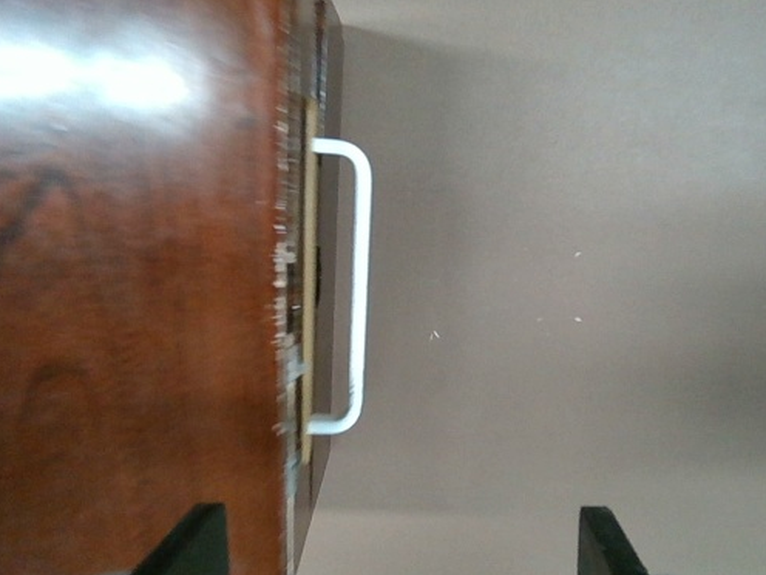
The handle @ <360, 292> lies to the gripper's left.
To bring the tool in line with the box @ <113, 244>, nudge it left.
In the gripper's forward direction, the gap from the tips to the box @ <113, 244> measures 11.0 cm.
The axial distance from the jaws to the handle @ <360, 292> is 17.7 cm.
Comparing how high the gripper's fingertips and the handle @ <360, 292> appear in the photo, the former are lower.
